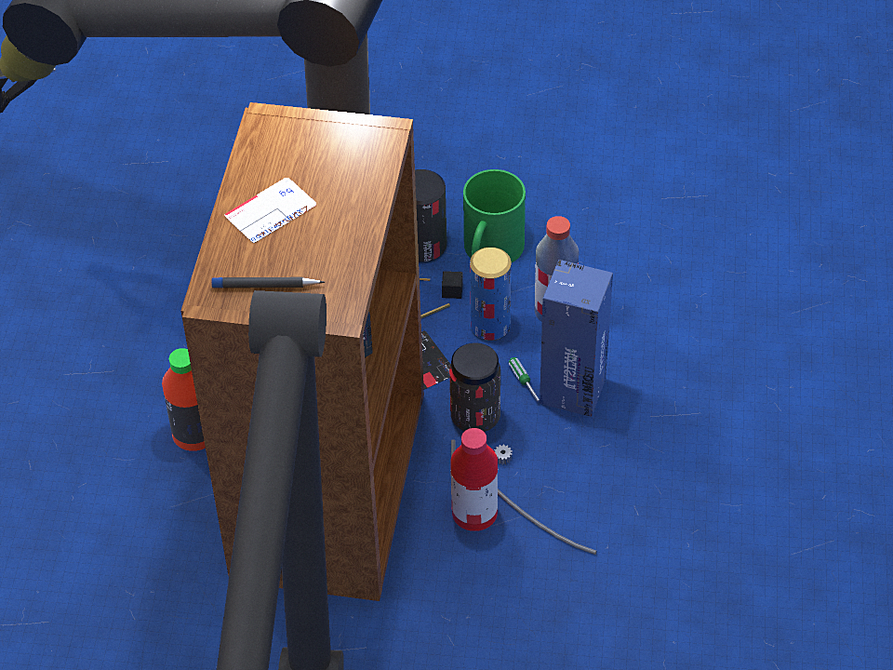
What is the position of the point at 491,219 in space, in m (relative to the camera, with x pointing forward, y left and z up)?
(2.771, -0.060, 0.154)

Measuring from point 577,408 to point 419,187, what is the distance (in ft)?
1.21

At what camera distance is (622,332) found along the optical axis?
2768 mm

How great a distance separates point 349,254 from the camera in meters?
2.19

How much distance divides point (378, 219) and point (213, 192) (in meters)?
0.77

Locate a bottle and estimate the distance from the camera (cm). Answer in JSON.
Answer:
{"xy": [182, 402], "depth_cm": 257.7}

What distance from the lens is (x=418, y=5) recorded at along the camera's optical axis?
3.19 meters

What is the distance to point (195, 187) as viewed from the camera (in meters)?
2.95

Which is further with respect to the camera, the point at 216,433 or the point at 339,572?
the point at 339,572

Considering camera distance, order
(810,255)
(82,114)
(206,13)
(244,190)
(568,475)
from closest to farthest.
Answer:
(244,190)
(206,13)
(568,475)
(810,255)
(82,114)

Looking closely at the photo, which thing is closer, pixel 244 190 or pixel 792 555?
pixel 244 190

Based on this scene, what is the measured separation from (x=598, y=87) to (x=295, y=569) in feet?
3.80

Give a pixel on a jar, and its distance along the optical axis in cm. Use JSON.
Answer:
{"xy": [474, 387], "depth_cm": 258.9}

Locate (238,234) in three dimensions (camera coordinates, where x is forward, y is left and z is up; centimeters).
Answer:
(221.4, 22.1, 10.7)

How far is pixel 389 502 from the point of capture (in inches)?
101.56

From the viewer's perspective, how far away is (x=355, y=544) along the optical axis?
7.942 ft

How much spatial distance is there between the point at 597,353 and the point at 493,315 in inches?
7.24

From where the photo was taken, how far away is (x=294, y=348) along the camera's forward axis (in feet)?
6.37

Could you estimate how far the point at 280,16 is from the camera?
239.4cm
